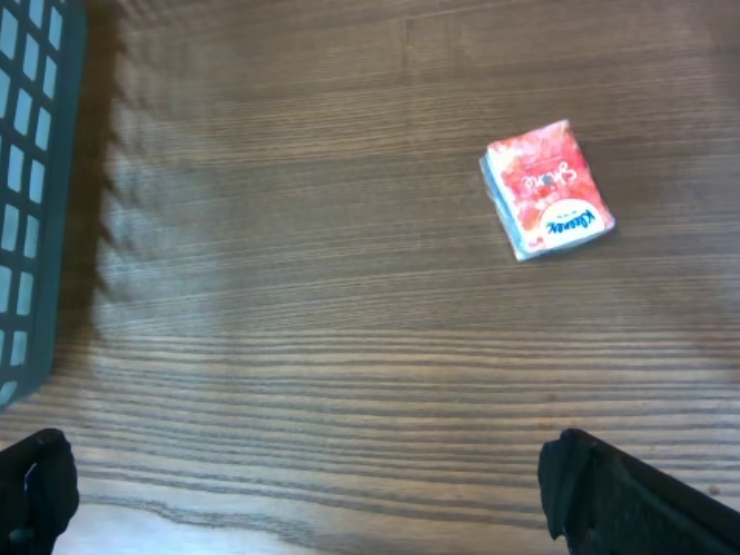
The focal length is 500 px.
The approach-axis offset between the TCP and the packet is 21.3 cm.
To bring the tool in line with the packet, nudge it right.
